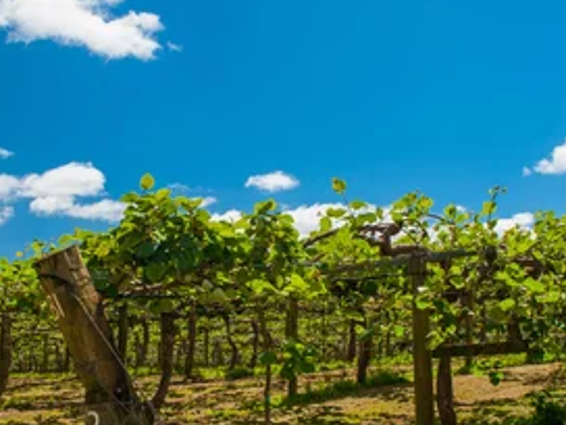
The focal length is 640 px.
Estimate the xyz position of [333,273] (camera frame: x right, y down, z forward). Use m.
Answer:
(0.58, 0.74, 7.58)

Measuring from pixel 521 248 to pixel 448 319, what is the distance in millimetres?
1833

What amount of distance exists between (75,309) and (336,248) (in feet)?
9.79

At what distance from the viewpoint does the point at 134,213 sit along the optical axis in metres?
5.35

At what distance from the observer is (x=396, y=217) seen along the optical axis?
8297 mm

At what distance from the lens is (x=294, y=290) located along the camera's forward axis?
585cm

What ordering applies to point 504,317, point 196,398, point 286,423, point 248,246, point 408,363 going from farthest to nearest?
point 408,363, point 196,398, point 286,423, point 504,317, point 248,246

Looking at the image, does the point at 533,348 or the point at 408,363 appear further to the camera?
the point at 408,363

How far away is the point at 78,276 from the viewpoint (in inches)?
209

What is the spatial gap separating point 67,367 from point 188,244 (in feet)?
115

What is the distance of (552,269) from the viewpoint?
9.49 m

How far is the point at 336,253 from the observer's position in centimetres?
735

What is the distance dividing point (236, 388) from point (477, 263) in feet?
39.1

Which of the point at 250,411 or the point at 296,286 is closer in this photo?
the point at 296,286

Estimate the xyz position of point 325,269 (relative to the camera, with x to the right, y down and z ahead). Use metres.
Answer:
(0.47, 0.68, 7.46)

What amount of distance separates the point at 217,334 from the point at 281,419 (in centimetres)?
3011

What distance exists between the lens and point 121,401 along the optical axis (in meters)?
5.30

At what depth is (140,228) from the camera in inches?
213

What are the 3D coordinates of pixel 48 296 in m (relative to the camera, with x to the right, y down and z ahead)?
(-2.03, 0.73, 5.32)

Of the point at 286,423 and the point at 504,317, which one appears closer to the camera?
the point at 504,317

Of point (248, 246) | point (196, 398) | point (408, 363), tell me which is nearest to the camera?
point (248, 246)

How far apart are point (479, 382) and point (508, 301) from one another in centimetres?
1037

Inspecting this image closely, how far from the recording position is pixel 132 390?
540cm
